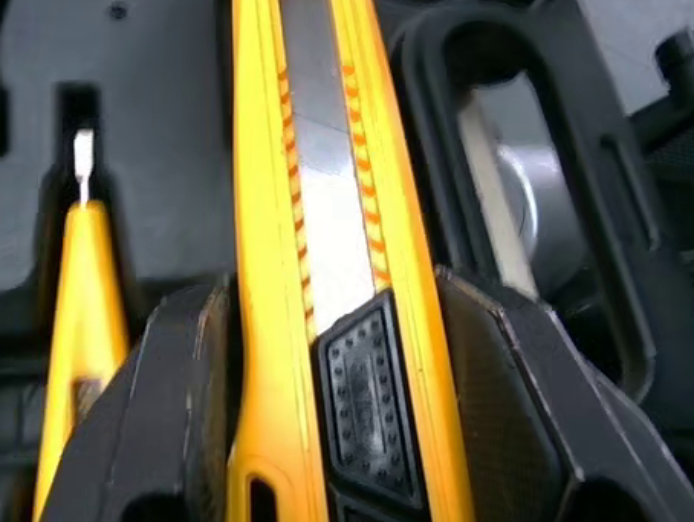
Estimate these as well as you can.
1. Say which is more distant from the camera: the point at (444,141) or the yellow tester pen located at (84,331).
the point at (444,141)
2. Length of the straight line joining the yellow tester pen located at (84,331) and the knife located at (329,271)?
4.1 cm
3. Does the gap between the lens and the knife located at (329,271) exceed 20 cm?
no
